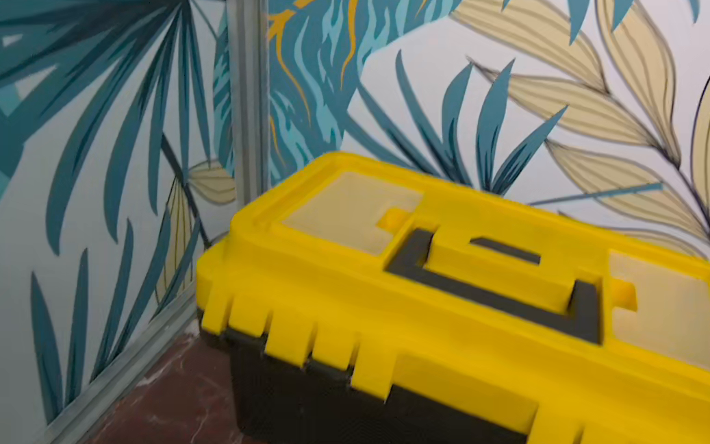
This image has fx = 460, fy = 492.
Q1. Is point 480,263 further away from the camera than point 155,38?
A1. No

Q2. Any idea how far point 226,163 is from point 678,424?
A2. The distance is about 54.3 cm.

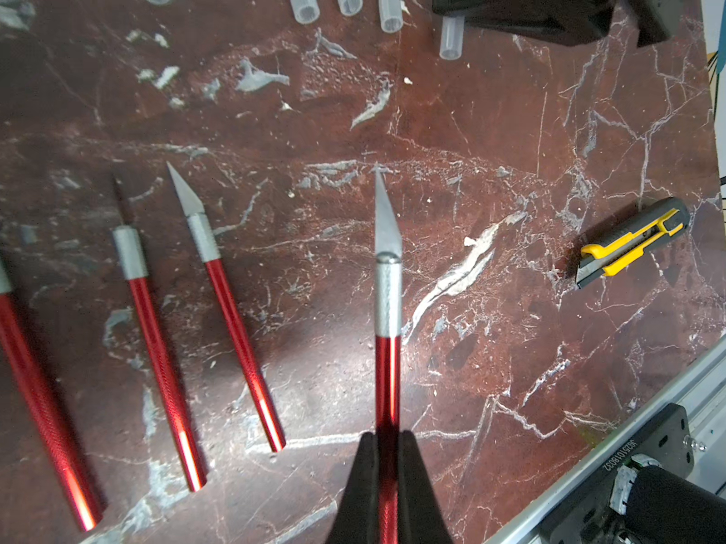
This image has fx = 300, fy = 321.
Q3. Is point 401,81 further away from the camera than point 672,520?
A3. No

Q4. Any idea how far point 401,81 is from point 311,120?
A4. The distance is about 6.2 cm.

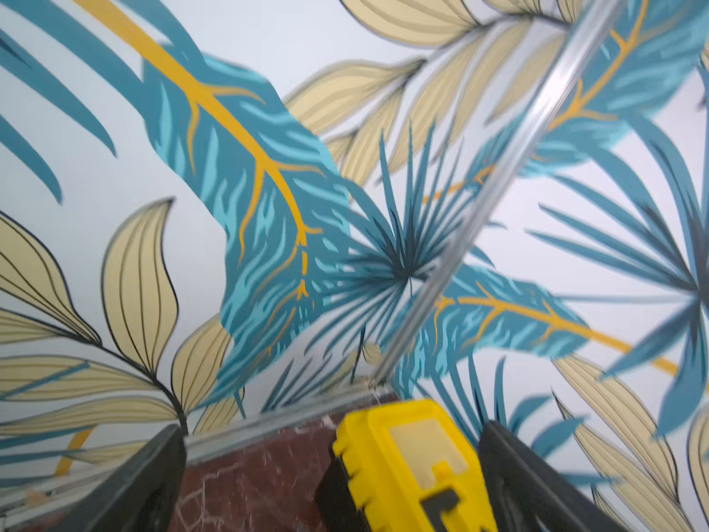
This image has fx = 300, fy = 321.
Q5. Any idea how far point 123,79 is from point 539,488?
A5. The distance is about 29.8 cm.

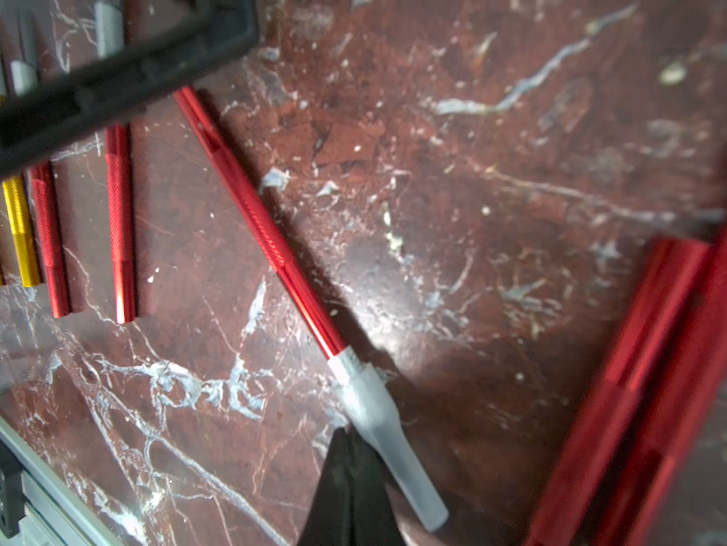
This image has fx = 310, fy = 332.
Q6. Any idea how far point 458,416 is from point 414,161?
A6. The distance is about 6.4 cm.

